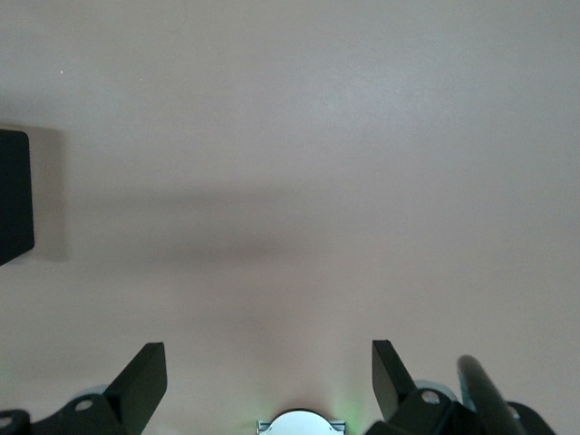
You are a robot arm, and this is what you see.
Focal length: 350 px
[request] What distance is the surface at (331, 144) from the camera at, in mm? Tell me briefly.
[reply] In camera coordinates, the surface at (331, 144) has a depth of 606 mm.
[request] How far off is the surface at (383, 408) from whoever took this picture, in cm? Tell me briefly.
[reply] The surface at (383, 408) has a depth from the camera of 13.0 cm.
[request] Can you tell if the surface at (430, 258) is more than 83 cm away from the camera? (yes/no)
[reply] no
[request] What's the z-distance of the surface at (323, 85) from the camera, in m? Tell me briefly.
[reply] Along the camera's viewing axis, the surface at (323, 85) is 0.584 m out.
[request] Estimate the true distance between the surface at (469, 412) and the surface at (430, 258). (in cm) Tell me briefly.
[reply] As the crow flies, the surface at (469, 412) to the surface at (430, 258) is 57.8 cm.
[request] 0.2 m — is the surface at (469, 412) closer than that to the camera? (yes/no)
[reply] yes
